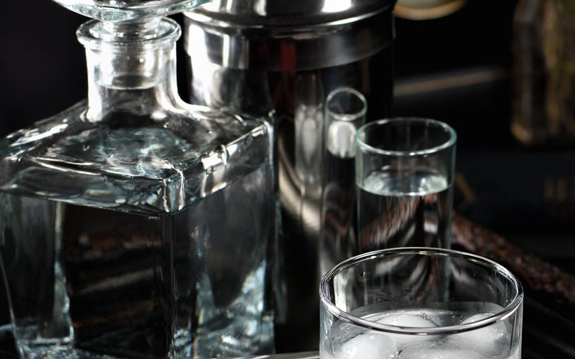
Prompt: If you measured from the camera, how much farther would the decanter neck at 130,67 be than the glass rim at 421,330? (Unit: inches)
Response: 4.7 in.

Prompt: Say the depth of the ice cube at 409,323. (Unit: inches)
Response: 21.2 in.

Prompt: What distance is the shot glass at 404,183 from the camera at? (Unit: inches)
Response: 26.5 in.

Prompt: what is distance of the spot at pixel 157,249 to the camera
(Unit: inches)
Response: 23.6 in.

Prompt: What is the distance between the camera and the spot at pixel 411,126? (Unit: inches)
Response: 27.2 in.

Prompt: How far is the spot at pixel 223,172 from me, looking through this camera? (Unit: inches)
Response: 24.4 in.

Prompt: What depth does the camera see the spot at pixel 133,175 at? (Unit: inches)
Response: 23.3 in.

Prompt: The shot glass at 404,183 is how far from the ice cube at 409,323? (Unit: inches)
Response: 5.7 in.

